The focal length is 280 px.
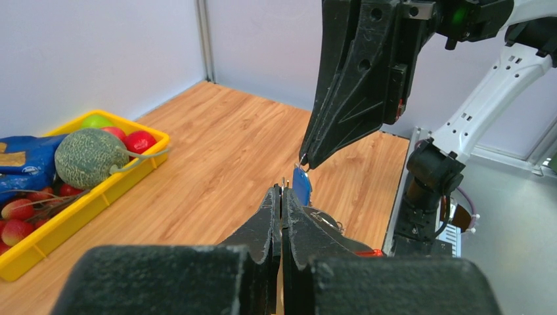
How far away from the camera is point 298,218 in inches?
3.97

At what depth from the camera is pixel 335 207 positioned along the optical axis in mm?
584

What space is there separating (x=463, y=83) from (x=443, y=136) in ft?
1.04

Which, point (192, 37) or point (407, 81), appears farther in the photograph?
point (192, 37)

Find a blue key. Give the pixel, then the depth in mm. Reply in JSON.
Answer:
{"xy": [301, 186], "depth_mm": 204}

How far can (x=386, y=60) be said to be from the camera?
19.8 centimetres

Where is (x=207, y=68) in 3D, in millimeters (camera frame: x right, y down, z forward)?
(-278, -335, 1033)

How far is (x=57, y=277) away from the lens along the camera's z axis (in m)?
0.45

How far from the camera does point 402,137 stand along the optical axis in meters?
0.87

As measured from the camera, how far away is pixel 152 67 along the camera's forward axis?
824mm

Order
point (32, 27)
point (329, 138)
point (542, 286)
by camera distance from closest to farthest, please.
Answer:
point (329, 138) < point (542, 286) < point (32, 27)

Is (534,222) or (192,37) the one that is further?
(192,37)

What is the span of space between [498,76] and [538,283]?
353mm

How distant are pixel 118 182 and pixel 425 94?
77.4cm

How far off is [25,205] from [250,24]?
2.370 feet

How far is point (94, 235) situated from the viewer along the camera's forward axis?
0.51m

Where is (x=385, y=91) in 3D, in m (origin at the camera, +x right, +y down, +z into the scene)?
(0.078, -0.053, 0.217)

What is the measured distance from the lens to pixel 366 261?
0.112ft
